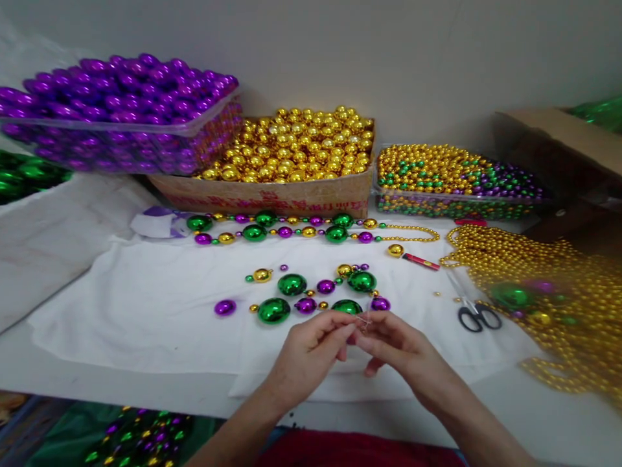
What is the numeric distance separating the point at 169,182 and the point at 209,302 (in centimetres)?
36.7

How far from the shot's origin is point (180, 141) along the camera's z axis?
15.79 inches

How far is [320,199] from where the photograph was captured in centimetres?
48.7

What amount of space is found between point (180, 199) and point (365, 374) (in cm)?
62.9

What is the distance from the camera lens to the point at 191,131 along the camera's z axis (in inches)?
14.17

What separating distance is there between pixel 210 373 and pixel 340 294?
0.258 m

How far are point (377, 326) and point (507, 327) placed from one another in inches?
10.53

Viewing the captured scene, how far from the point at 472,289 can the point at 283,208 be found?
48.4 cm

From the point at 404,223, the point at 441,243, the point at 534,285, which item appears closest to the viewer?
the point at 534,285

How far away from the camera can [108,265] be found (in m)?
0.522

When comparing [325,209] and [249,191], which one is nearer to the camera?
[249,191]

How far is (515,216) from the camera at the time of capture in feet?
1.621

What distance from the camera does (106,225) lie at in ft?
1.752

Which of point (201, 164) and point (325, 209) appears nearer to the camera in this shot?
point (201, 164)

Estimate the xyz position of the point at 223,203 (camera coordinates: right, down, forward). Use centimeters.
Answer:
(-22.8, -10.5, 57.4)

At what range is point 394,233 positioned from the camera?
0.519 m

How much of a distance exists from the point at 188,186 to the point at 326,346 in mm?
512

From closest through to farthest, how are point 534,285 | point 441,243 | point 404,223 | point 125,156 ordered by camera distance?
1. point 534,285
2. point 125,156
3. point 441,243
4. point 404,223

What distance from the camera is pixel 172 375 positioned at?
0.348 m

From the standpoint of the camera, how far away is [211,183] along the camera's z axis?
0.473 meters

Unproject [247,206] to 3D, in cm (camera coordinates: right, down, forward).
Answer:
(-16.7, -9.7, 58.0)

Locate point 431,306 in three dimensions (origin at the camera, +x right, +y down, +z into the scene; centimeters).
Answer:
(23.1, 18.4, 37.5)

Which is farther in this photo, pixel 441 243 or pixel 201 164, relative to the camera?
pixel 441 243
